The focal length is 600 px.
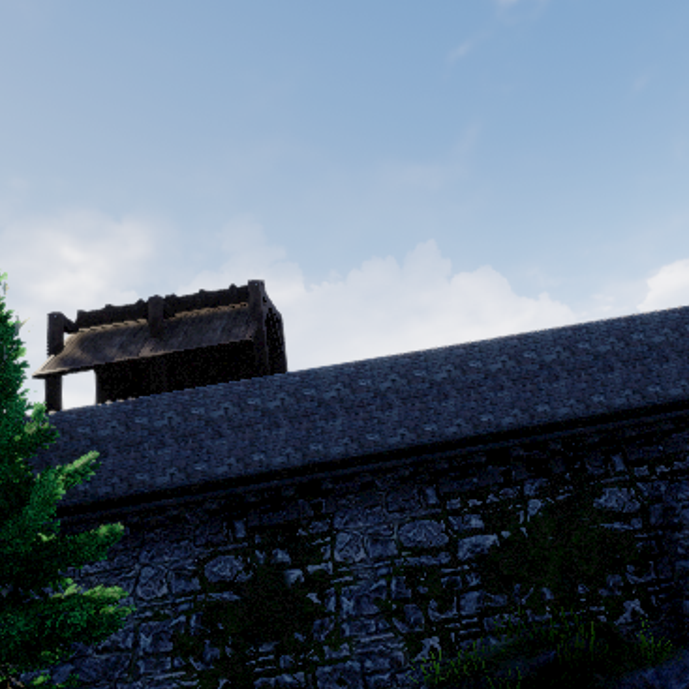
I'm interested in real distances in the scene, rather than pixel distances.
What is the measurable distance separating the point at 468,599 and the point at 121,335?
41.5ft

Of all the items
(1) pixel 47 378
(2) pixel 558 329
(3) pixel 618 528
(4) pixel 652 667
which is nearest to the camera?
(4) pixel 652 667

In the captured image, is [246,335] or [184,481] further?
[246,335]

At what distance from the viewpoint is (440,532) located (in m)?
15.2

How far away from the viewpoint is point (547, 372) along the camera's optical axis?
15.6m

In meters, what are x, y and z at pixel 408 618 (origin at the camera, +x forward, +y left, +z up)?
(14.66, -1.62, -6.74)

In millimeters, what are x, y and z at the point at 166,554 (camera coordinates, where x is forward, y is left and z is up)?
(15987, 4449, -5376)

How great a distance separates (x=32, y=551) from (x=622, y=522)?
42.2ft

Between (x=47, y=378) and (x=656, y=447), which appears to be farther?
(x=47, y=378)

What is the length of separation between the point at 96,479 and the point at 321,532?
596 cm

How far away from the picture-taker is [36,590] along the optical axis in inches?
352

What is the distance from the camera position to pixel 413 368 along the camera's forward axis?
1612 centimetres

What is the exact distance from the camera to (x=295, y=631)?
15.0 metres

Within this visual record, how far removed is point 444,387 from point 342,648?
22.6 ft

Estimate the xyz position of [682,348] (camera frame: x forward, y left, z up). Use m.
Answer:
(15.27, -9.15, -0.11)

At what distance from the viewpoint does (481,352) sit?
16.0 meters

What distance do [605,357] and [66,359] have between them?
15.1 meters

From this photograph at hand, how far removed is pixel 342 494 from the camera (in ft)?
52.0

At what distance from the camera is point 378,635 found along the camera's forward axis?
1464 centimetres

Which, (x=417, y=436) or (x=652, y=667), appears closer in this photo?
(x=652, y=667)

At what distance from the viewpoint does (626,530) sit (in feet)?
47.7

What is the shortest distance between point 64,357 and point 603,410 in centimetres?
1515

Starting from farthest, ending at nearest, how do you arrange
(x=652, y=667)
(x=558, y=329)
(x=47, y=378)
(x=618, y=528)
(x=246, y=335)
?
(x=47, y=378) > (x=246, y=335) > (x=558, y=329) > (x=618, y=528) > (x=652, y=667)
